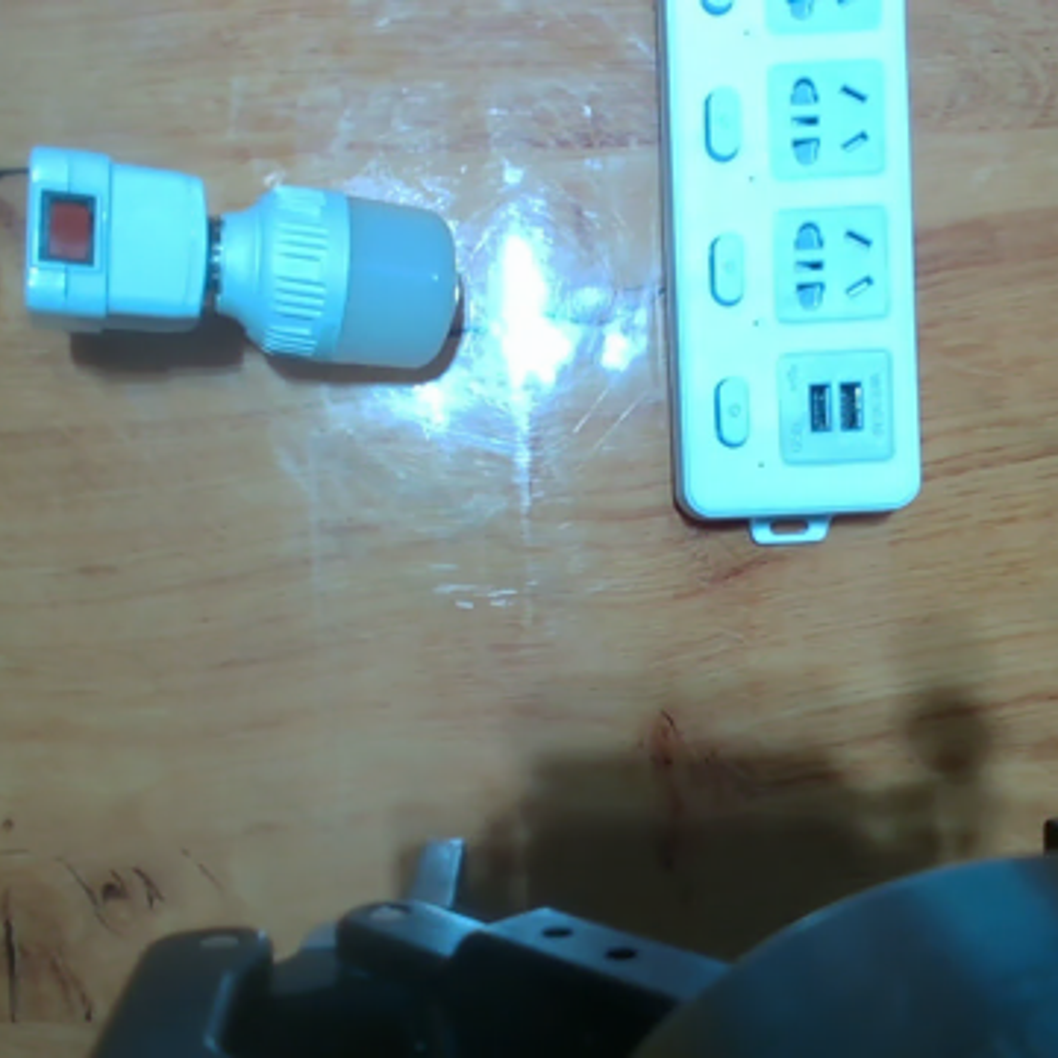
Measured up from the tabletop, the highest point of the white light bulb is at 78 millimetres.
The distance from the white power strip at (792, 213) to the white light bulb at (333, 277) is 135 millimetres.
